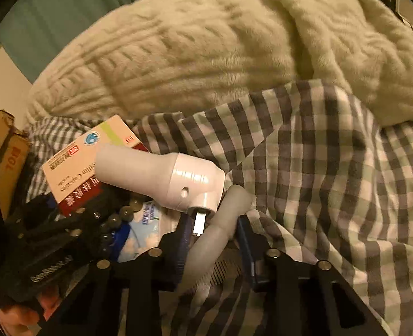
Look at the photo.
Which one's further back, the blanket at <214, 55> or the bed at <342, 182>? blanket
Where along the depth axis is the spot at pixel <211, 80>, counting from the camera, in cm? 12.3
distance camera the spot at pixel <274, 80>
(in cm) 10.9
